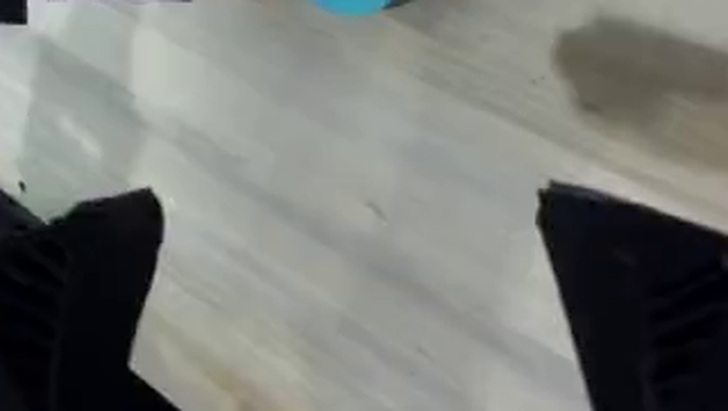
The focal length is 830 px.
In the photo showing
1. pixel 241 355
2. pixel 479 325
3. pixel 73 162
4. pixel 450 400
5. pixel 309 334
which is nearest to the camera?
pixel 479 325

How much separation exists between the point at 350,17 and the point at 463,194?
3.83 inches

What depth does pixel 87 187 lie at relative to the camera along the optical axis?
0.56m

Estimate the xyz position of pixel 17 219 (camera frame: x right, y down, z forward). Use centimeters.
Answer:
(-26.2, 1.0, 62.2)

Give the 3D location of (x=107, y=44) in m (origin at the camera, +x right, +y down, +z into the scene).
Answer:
(-0.156, -0.098, 0.497)

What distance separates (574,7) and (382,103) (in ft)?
0.35

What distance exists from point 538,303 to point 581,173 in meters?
0.07

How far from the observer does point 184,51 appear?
45.8 cm

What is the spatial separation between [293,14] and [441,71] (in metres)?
0.09

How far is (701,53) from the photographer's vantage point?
11.61 inches

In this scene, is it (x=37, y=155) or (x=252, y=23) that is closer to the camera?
(x=252, y=23)

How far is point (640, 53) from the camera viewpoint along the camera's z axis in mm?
307

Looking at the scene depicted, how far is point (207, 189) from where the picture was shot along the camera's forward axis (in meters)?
0.49

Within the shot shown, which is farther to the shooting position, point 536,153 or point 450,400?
point 450,400

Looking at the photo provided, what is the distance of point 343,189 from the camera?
1.386 ft

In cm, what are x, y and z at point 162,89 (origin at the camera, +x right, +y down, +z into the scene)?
(-11.9, -6.8, 48.1)

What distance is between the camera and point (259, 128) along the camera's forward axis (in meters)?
0.44

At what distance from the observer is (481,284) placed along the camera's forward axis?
39.2cm

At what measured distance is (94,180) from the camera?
557 mm

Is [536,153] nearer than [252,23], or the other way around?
[536,153]

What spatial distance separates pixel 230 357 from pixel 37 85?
22.8 centimetres

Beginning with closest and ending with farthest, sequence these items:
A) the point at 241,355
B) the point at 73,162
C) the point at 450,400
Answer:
1. the point at 450,400
2. the point at 241,355
3. the point at 73,162

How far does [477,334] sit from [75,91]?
1.008ft
